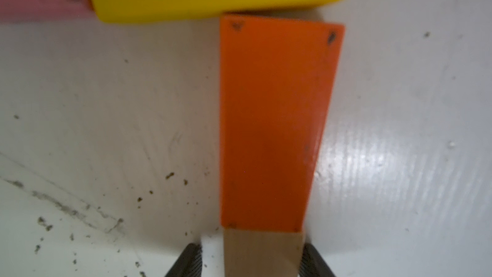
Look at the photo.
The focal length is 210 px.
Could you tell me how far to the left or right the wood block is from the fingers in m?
0.003m to the right

